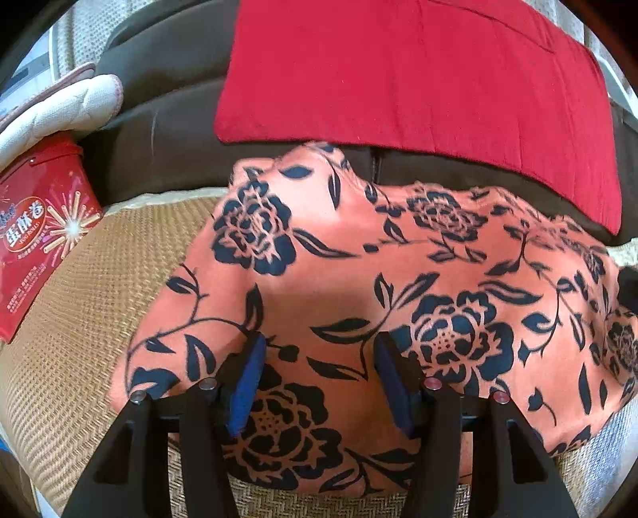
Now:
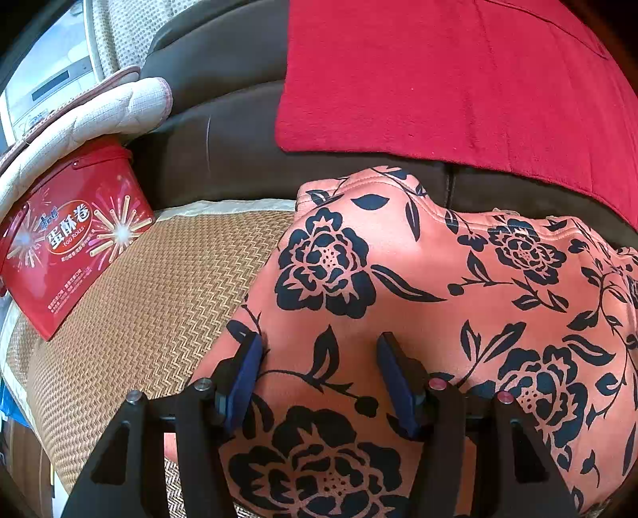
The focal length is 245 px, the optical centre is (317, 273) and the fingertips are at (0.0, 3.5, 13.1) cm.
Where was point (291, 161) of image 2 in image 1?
[229, 151]
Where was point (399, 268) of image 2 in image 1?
[317, 232]
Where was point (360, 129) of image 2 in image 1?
[292, 117]
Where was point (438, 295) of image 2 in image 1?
[353, 252]
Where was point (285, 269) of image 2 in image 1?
[220, 230]
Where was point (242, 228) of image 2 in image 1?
[182, 213]
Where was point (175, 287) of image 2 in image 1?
[123, 269]
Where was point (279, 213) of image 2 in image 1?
[216, 198]
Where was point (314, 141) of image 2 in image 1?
[250, 130]
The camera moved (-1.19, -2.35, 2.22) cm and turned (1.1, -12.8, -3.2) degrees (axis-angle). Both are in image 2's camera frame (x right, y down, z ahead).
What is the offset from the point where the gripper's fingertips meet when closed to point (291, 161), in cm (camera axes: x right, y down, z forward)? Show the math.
In image 1: (229, 151)
Lens distortion: too large to triangulate
Estimated depth: about 30.3 cm
Right of the camera: about -3.4 cm
Down from the camera: about -15.0 cm
Offset = (right, down, depth) - fingertips = (-3.4, -15.0, 30.3) - (0.0, 3.5, 13.1) = (-3.4, -18.5, 17.2) cm
Would closing now pinch that exact spot? no
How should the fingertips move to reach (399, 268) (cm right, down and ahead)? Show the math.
In image 1: (317, 232)
Lens distortion: small
Corrected for the turn = (317, 232) rotated by (-1.1, 12.8, 3.2) degrees = (375, 237)
Shift in y = 237 - 268 = -31 px
Pixels from centre = 237 - 273 = -36 px
Depth = (focal length * move down - pixels from centre * move ahead) / shift = (245 * (-2.35) - (-36) * 2.22) / (-31) = (-575.75 - (-79.92)) / (-31) = -495.83 / (-31) = 16.0 cm
Right of the camera: about 5.6 cm
Down from the camera: about -0.3 cm
Offset = (right, down, depth) - fingertips = (5.6, -0.3, 16.0) - (0.0, 3.5, 13.1) = (5.6, -3.8, 2.9) cm
Would closing now pinch that exact spot? no
